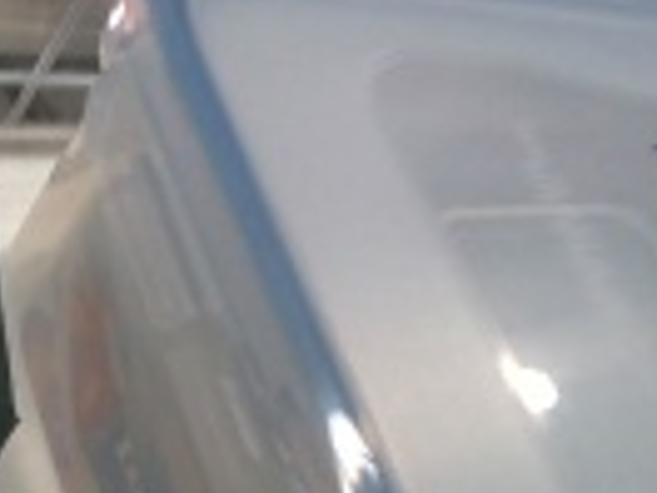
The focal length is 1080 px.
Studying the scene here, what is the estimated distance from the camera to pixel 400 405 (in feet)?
0.34

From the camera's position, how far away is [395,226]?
11.9 centimetres

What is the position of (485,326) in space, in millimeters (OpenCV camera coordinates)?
(17, 9, 118)

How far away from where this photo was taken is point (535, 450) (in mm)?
112

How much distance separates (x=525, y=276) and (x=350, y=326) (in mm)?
30

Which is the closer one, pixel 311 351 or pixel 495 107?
pixel 311 351

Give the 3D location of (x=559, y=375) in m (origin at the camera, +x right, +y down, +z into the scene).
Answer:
(0.026, 0.015, 0.121)

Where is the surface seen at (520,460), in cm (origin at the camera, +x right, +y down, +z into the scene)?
(1.9, 2.2, 11.0)

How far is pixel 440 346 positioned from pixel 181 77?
39 millimetres

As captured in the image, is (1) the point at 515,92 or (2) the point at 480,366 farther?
(1) the point at 515,92

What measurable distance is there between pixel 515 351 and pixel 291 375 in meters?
0.03

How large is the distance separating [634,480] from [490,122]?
1.94 inches

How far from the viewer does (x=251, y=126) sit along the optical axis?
0.11m

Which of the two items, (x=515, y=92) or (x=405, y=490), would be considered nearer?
(x=405, y=490)

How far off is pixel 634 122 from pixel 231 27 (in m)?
0.07

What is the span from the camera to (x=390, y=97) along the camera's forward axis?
132 millimetres

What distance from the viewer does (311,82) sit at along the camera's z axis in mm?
125

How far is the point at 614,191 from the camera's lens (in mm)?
149

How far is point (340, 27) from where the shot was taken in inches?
5.28

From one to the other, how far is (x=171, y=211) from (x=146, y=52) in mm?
17

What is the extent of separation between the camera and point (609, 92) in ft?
0.54
